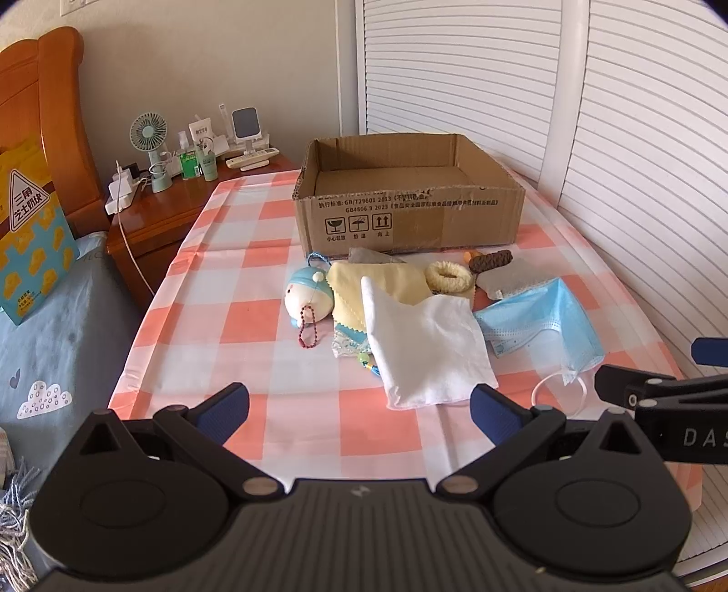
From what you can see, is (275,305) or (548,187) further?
(548,187)

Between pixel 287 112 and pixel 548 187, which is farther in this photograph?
pixel 287 112

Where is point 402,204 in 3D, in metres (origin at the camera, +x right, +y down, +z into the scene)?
(0.042, -0.104, 0.335)

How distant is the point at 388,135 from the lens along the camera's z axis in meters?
0.509

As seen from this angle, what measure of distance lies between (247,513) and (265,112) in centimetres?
112.8

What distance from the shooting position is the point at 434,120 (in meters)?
0.752

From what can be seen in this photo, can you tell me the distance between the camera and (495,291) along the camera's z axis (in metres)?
0.277

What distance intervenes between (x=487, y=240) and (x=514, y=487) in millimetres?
355

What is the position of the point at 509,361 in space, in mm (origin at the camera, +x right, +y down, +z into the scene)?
(126, 47, 267)

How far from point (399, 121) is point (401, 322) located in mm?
825

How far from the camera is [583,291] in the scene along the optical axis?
12.62 inches

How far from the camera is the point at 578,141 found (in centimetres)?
41.3

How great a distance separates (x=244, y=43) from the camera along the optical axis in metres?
0.740

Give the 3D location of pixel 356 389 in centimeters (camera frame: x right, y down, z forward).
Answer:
(-0.4, 6.4, 25.6)

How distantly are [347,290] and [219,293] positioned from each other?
15.5cm

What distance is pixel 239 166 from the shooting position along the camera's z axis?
29.56 inches

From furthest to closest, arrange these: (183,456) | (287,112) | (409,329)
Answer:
(287,112)
(409,329)
(183,456)

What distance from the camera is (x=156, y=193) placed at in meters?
0.713

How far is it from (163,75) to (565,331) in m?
1.099

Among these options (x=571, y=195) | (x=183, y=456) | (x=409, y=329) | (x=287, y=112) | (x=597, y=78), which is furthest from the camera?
(x=287, y=112)

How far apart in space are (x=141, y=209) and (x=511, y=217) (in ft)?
2.518

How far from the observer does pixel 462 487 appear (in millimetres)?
59

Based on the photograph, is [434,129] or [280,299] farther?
[434,129]
